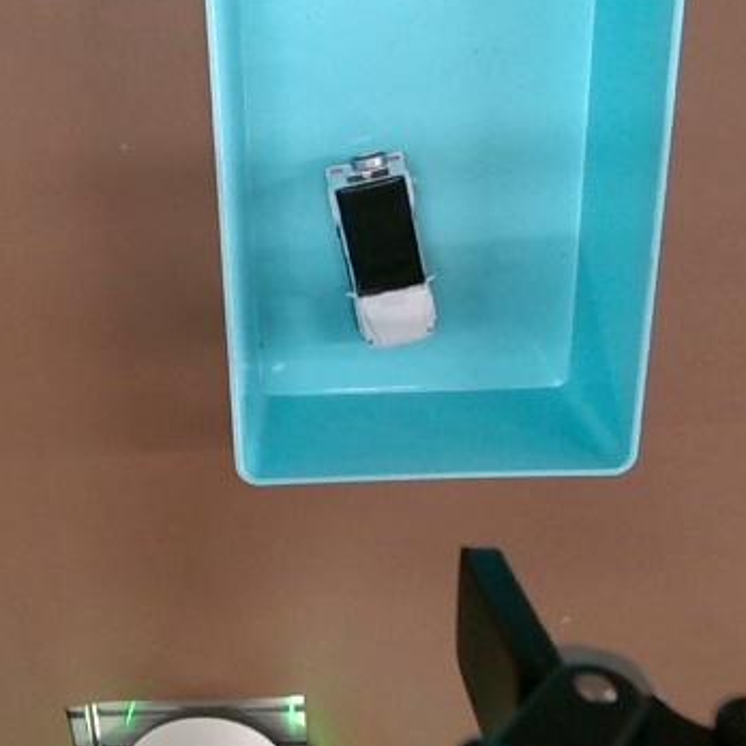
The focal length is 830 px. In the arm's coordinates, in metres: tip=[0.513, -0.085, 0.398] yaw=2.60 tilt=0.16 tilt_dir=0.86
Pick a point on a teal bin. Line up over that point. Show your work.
Teal bin: pixel (494, 43)
Going straight down, the gripper lands at: (271, 190)
Gap right in the image ≈ 0.141 m
Gap up in the image ≈ 0.092 m
Image right, in the arm's axes = (cos(yaw), sin(yaw)) = (cos(2.60), sin(2.60)) = (-0.857, 0.516)
Image up, in the arm's axes = (-sin(yaw), cos(yaw)) = (-0.516, -0.857)
Move = gap right × image right + gap up × image up = 0.141 × (-0.857, 0.516) + 0.092 × (-0.516, -0.857) = (-0.168, -0.006) m
New position = tip + move = (0.513, -0.085) + (-0.168, -0.006) = (0.345, -0.091) m
Length of the move = √((-0.168)² + (-0.006)²) = 0.168 m
Lined up already (within 0.02 m)? 0.168 ≥ 0.02, so no
